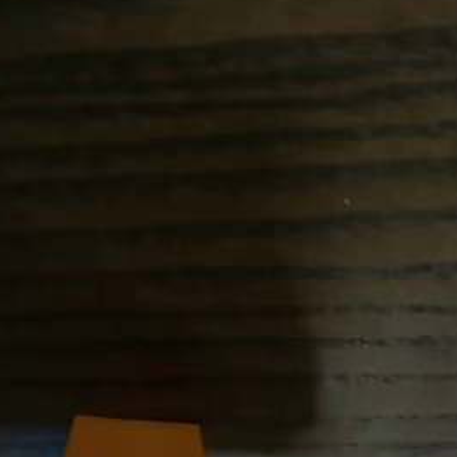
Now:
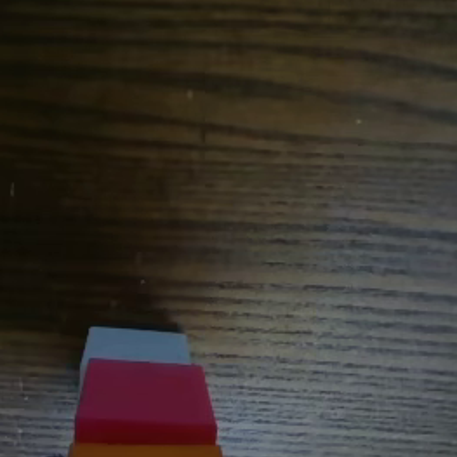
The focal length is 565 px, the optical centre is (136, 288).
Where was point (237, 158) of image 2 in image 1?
out of view
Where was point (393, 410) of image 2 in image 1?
out of view
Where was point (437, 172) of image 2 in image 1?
out of view
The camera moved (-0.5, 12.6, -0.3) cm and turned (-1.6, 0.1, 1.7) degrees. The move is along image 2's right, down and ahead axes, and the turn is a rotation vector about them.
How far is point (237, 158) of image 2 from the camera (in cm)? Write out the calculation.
Same point in image 1: out of view, so can't triangulate
Depth ≈ 13.9 cm
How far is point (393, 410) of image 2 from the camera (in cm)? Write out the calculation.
Same point in image 1: out of view, so can't triangulate
Depth ≈ 15.7 cm
